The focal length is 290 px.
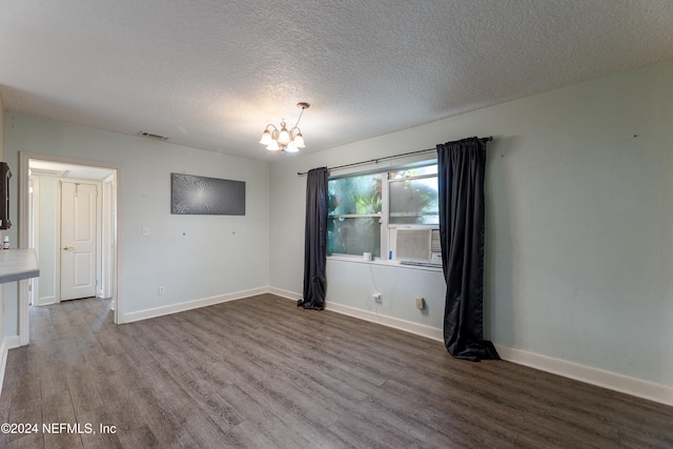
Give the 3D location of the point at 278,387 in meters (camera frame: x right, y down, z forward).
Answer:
(-0.46, 1.30, 2.28)

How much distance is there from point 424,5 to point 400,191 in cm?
230

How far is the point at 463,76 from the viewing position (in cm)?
227

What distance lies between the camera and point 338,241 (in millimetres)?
4441

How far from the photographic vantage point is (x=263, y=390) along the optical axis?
2.24m

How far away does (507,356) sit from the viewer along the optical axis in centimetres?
273

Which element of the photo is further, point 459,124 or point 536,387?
point 459,124

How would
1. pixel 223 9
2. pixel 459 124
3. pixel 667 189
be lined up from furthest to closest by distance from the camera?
pixel 459 124
pixel 667 189
pixel 223 9

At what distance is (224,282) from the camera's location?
4754 mm

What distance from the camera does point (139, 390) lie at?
221 cm

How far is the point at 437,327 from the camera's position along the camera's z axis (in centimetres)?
321

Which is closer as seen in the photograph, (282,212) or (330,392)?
(330,392)

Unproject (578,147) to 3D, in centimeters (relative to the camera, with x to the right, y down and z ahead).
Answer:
(204, -65, 241)

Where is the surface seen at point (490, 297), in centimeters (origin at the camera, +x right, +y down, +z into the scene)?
(153, 72, 285)

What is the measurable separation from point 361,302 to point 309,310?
83 centimetres

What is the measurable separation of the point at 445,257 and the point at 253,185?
354 cm

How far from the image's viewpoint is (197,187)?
14.4 ft

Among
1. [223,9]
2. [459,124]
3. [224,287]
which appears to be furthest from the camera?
[224,287]

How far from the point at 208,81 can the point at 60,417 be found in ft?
8.59

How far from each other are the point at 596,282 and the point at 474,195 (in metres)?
1.18

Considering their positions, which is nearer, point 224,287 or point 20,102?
point 20,102

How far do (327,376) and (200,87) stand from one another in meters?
2.71

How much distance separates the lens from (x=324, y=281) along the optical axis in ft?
14.3
